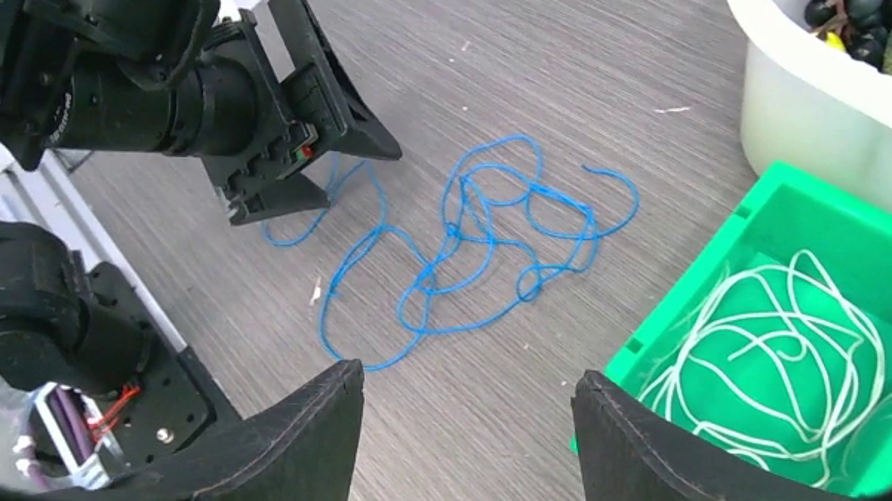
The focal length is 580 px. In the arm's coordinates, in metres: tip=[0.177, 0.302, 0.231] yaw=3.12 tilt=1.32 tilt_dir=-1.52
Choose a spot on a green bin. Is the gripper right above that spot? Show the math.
Green bin: pixel (852, 208)
Spot straight below the gripper: (574, 490)
Offset right in the image ≈ 0.150 m
Offset up in the image ≈ 0.112 m
Image right, in the arm's axes = (cos(yaw), sin(yaw)) = (cos(3.12), sin(3.12)) = (-1.000, 0.022)
Image up, in the arm's axes = (-sin(yaw), cos(yaw)) = (-0.022, -1.000)
Move = offset right × image right + offset up × image up = 0.150 × (-1.000, 0.022) + 0.112 × (-0.022, -1.000) = (-0.152, -0.109) m
Target = tip + move = (0.177, 0.302) + (-0.152, -0.109) = (0.025, 0.193) m
Length of the move = √((-0.152)² + (-0.109)²) = 0.187 m
Lined up (within 0.02 m)? 0.187 ≥ 0.02, so no
